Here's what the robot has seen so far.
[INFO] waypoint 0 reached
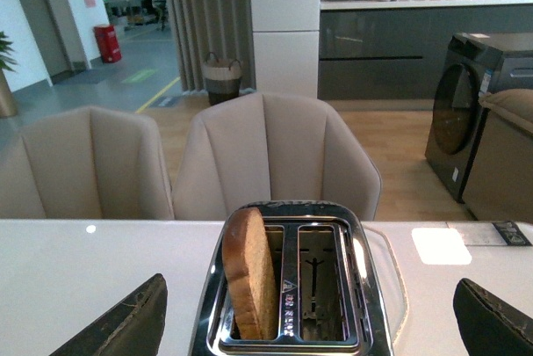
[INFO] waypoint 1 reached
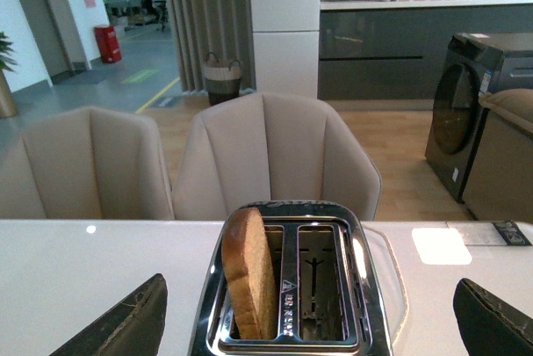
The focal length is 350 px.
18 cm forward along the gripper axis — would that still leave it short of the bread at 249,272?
No.
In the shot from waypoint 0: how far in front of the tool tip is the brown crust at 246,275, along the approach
Roughly 13.2 cm.
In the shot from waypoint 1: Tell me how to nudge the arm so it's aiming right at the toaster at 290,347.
Shift it 0.2 cm to the left and 14.1 cm down.
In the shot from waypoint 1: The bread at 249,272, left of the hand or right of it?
It's left for the bread at 249,272.
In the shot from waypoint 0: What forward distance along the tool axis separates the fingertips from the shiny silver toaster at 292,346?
The shiny silver toaster at 292,346: 9.2 cm.
